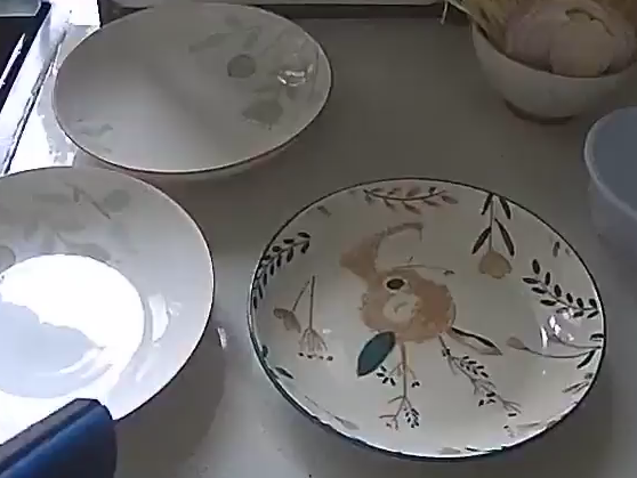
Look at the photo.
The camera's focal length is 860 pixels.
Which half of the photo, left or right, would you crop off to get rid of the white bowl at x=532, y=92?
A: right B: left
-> A: right
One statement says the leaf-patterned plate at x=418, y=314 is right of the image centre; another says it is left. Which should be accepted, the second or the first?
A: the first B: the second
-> A: the first
